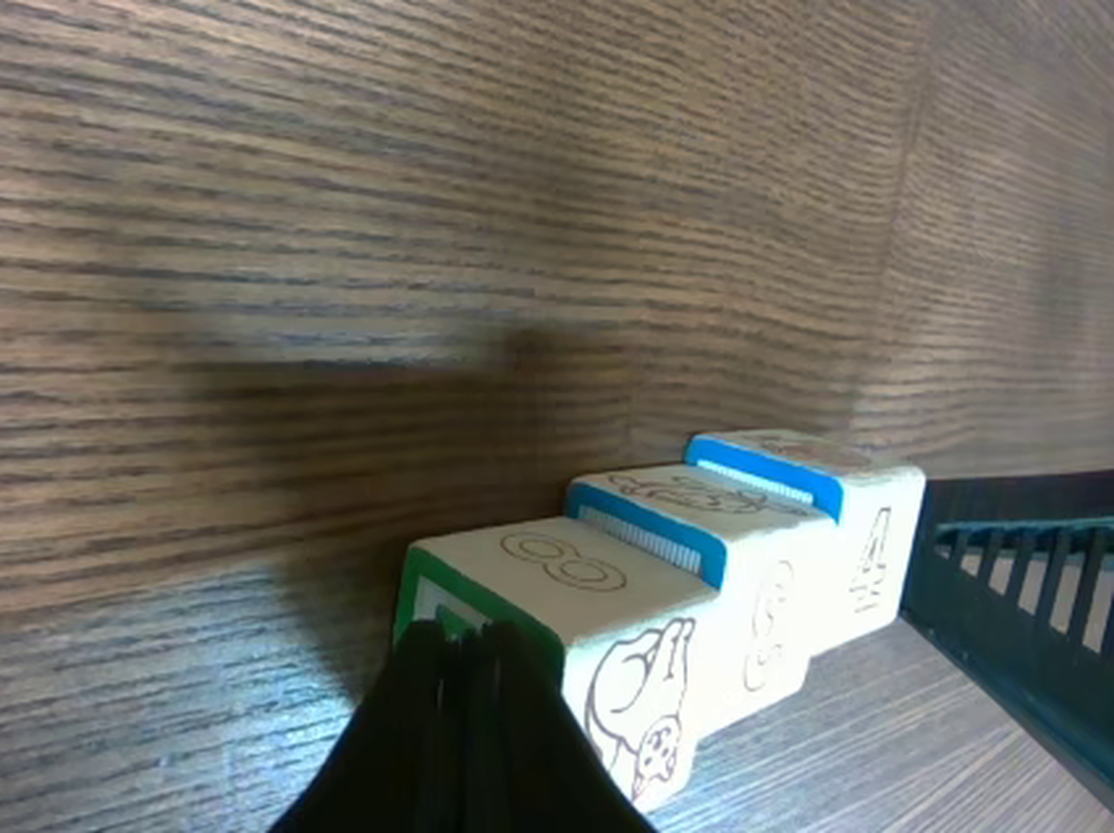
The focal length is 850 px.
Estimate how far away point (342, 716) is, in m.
0.117
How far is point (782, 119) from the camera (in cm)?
15.4
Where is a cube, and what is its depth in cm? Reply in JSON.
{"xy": [743, 535], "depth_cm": 11.1}
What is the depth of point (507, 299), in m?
0.121
